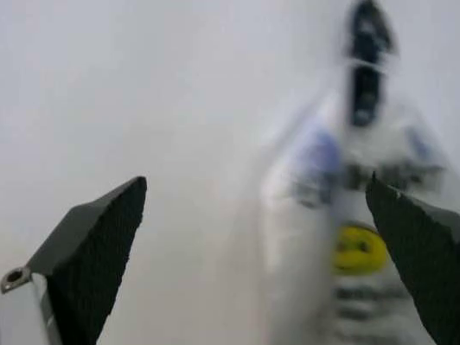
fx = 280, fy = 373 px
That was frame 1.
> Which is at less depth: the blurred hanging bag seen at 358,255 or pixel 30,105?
Pixel 30,105, it seems.
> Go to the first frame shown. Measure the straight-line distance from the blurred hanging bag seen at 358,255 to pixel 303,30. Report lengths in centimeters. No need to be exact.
Roughly 26cm in a straight line.
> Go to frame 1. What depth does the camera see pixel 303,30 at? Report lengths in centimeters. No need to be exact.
Close to 37cm.
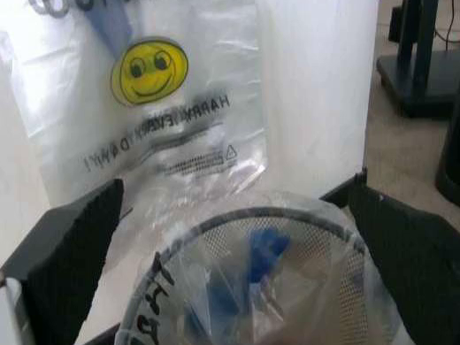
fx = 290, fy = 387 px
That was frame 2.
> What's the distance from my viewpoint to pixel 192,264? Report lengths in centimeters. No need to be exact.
It's about 29cm away.
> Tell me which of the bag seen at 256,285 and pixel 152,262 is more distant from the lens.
It would be the bag seen at 256,285.
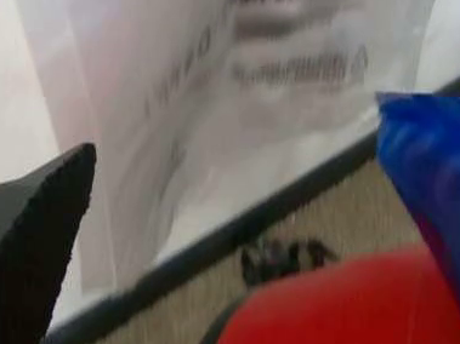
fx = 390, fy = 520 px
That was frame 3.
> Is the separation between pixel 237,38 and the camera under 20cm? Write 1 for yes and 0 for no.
0
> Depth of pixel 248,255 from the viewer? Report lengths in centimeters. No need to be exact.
Roughly 51cm from the viewpoint.
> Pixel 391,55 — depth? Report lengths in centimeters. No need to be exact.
It's about 35cm away.
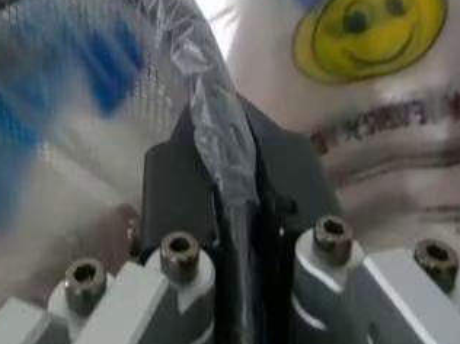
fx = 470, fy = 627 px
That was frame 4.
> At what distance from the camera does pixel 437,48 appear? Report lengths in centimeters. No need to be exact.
That's 33cm.
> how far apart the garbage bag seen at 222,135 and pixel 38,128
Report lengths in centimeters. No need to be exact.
My estimate is 10cm.
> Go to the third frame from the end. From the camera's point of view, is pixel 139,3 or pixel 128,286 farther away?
I'd go with pixel 128,286.
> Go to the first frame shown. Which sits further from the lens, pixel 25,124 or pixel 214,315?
I think pixel 214,315.
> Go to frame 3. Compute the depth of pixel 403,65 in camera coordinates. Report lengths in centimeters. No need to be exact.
That's 36cm.
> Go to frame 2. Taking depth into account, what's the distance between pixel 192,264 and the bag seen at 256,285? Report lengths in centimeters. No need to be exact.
Roughly 8cm.
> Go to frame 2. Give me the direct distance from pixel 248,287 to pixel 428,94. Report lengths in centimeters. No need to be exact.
The distance is about 99cm.
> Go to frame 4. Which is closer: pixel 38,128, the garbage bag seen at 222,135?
The closer one is the garbage bag seen at 222,135.
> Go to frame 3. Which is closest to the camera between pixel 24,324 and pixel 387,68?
Pixel 24,324 is closer to the camera.
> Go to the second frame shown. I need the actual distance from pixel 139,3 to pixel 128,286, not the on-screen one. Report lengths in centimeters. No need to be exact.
About 34cm.
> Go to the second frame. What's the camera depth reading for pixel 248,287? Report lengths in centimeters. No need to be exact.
The camera is 32cm from pixel 248,287.
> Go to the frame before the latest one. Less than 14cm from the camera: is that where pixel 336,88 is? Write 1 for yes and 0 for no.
0
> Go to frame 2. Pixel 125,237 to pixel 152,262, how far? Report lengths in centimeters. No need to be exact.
Somewhere around 15cm.
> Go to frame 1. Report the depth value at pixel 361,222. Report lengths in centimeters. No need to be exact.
Around 41cm.
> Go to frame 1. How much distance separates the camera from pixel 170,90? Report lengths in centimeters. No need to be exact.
35cm from the camera.
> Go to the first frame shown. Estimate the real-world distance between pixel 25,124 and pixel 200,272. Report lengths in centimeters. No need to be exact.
About 26cm.
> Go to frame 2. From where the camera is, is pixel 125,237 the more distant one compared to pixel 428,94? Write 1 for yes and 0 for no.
0
